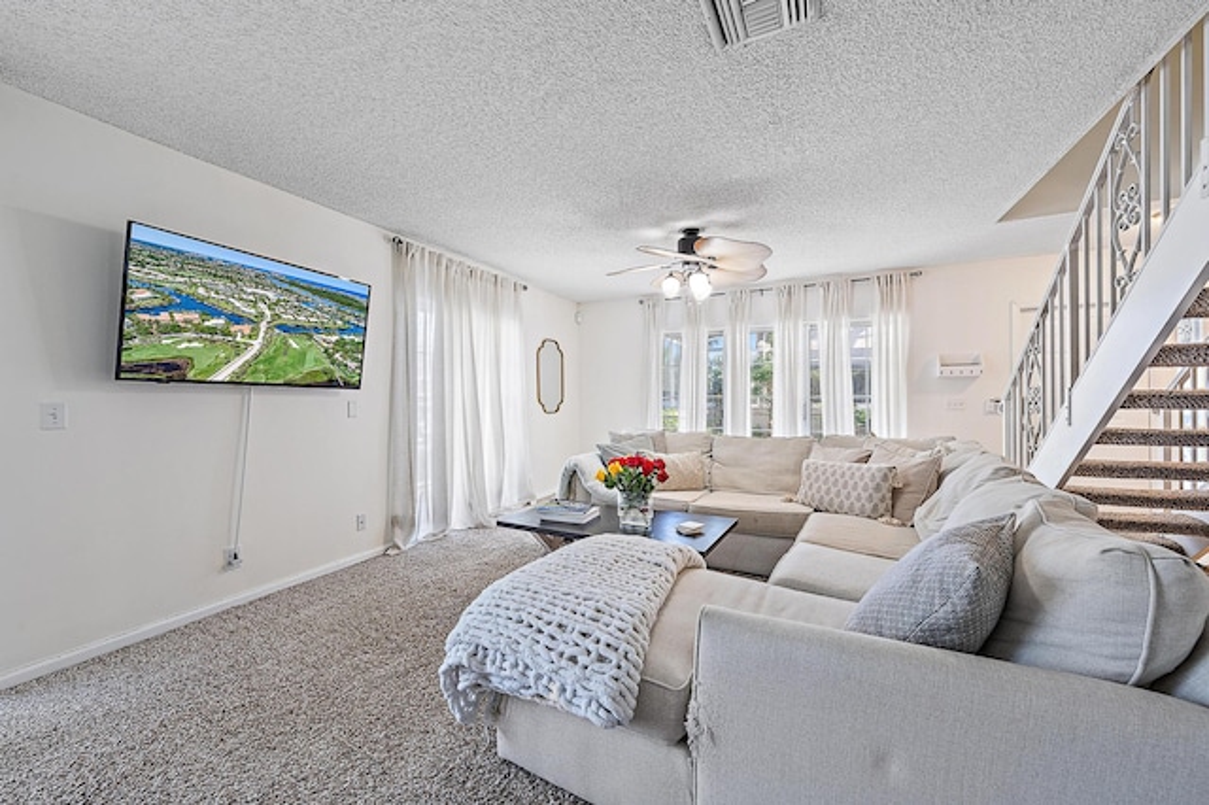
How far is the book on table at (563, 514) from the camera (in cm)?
297.6
